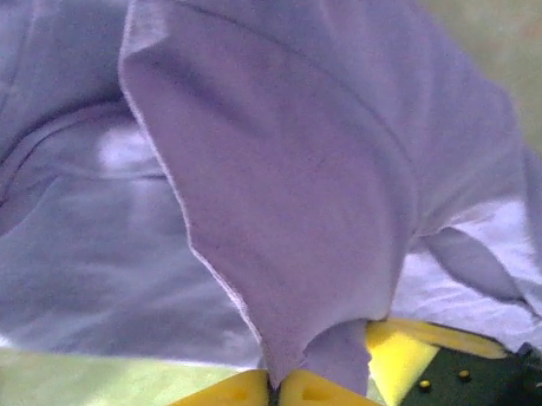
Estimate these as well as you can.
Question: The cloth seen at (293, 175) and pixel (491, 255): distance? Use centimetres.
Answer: 25.5cm.

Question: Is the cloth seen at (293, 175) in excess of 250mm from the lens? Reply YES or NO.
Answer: NO.

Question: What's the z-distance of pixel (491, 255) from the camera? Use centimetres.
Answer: 35.7cm.

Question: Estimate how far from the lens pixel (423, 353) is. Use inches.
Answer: 8.0in.

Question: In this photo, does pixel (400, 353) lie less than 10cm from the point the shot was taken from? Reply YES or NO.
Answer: NO.

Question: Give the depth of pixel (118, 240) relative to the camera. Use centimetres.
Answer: 18.8cm.

